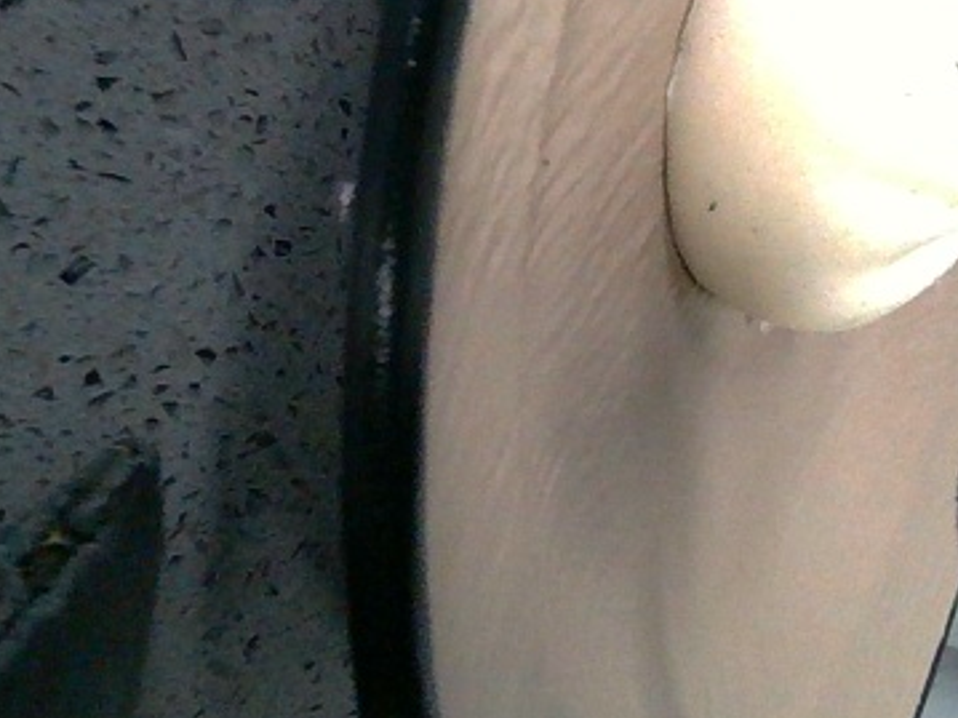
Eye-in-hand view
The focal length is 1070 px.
If the camera pans left, does the bun leave the frame earlier or later than whatever is at the centre right now?
A. earlier B. later
A
If we cropped this photo down to only its left half, would the bun still be in it?
A. yes B. no
B
